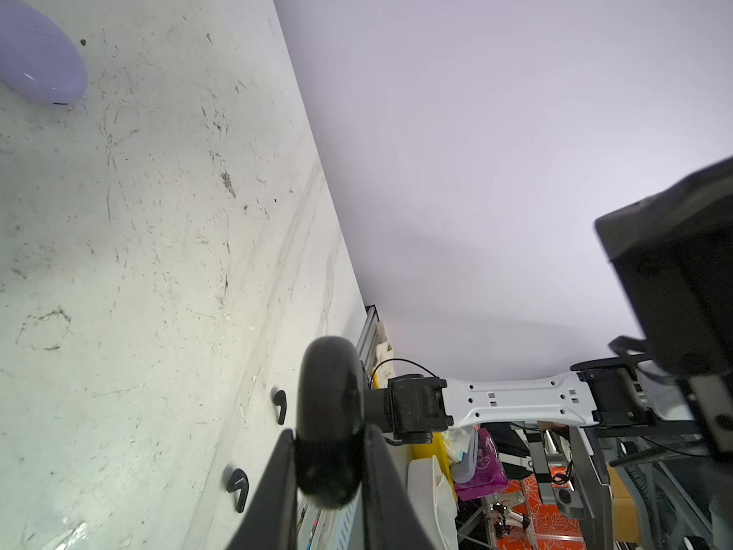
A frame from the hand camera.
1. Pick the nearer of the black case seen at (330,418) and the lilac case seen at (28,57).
the black case
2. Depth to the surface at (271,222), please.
15.7 inches
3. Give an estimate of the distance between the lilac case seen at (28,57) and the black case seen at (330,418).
9.4 inches
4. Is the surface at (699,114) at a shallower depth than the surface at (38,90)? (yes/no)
no
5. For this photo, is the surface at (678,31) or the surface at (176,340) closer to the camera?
the surface at (176,340)
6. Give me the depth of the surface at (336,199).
28.7 inches
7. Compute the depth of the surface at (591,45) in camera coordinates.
22.5 inches
